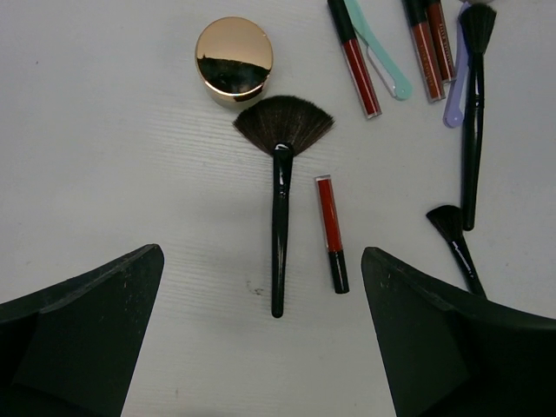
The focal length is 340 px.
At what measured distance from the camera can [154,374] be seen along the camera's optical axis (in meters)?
0.297

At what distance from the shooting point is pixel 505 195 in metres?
0.305

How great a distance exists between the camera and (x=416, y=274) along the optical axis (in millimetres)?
107

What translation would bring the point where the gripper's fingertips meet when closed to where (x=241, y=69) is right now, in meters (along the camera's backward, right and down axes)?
(-0.087, -0.018, -0.118)

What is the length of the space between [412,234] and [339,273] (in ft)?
0.248

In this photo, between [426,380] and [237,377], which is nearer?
[426,380]

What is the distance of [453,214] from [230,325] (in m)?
0.218

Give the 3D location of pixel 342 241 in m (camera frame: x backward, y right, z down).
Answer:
(-0.298, 0.060, 0.023)

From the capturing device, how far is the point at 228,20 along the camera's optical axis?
23.2cm

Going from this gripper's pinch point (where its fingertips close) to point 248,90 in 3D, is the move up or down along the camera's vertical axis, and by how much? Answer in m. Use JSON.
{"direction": "up", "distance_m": 0.104}

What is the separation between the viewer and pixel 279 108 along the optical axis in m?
0.276

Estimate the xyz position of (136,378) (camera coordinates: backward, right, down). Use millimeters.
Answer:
(-296, -121, 144)

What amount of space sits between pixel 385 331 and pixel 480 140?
0.241 m

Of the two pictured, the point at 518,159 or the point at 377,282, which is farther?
the point at 518,159

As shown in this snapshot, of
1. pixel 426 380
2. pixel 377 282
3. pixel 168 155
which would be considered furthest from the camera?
pixel 168 155

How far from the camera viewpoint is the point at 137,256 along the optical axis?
0.126 metres

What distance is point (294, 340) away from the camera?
30.3 cm

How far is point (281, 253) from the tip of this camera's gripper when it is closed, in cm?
13.7

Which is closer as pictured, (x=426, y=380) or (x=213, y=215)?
(x=426, y=380)

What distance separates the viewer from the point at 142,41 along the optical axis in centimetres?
27.3

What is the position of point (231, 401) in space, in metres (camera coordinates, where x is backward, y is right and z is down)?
(-0.304, -0.039, 0.169)

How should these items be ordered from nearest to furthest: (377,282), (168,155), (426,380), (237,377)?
(426,380) → (377,282) → (168,155) → (237,377)

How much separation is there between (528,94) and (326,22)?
0.192m

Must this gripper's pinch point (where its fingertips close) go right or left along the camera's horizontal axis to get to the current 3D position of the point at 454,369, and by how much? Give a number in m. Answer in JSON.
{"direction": "right", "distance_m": 0.045}

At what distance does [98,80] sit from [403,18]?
26.0 cm

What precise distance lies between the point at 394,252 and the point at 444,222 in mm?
50

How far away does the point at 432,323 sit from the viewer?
85 mm
